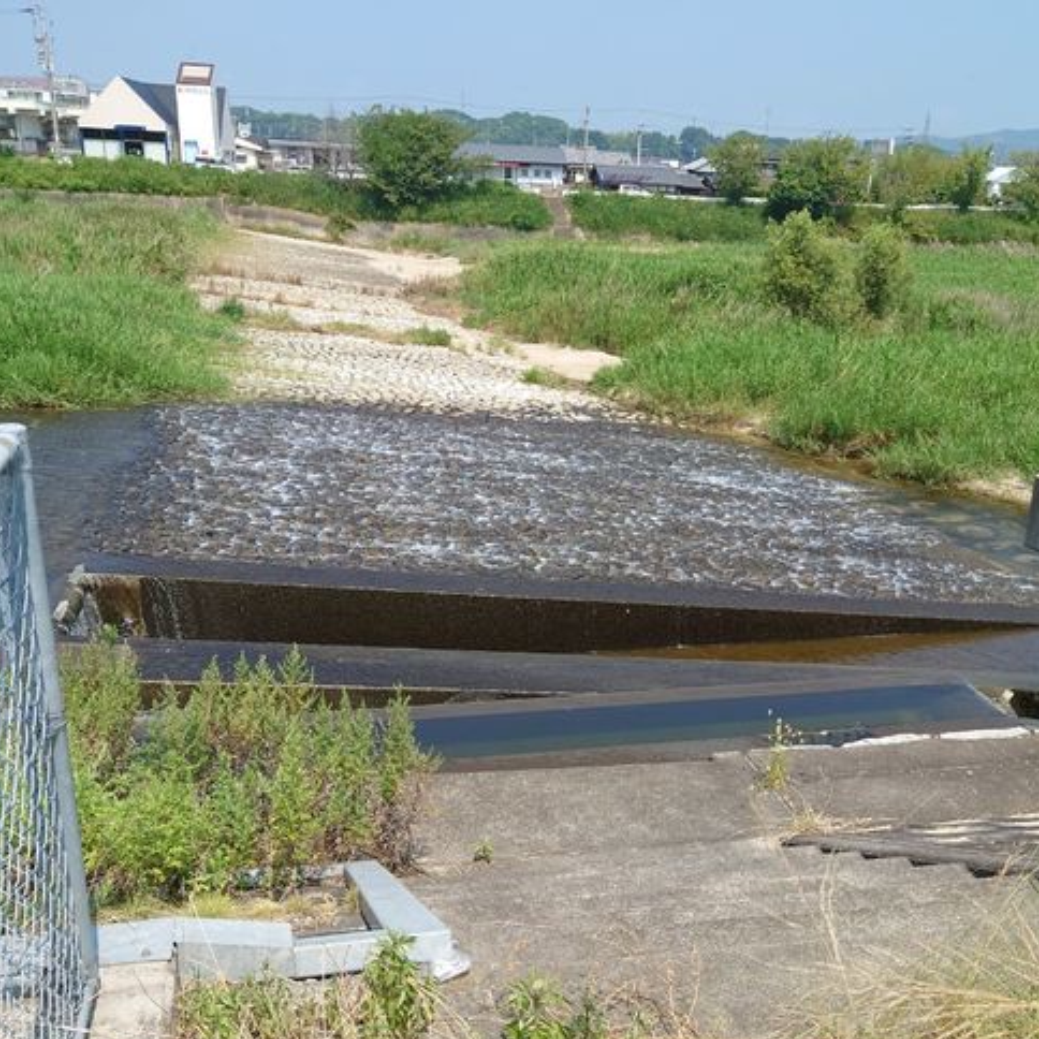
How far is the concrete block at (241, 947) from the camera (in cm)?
336.1
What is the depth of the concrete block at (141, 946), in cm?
335.2
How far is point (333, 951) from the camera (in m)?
3.45
